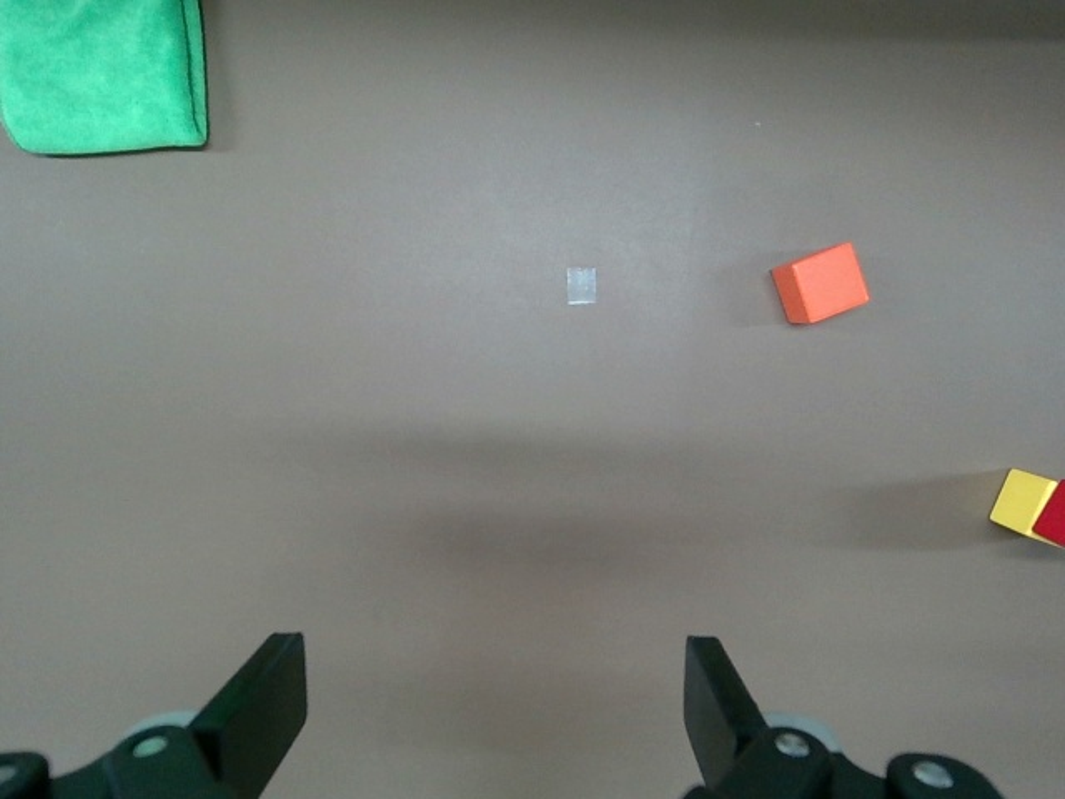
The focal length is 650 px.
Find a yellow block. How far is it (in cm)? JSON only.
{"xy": [1025, 491], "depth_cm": 54.3}
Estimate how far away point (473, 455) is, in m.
0.572
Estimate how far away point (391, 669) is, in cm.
60.1
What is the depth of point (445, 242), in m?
0.547
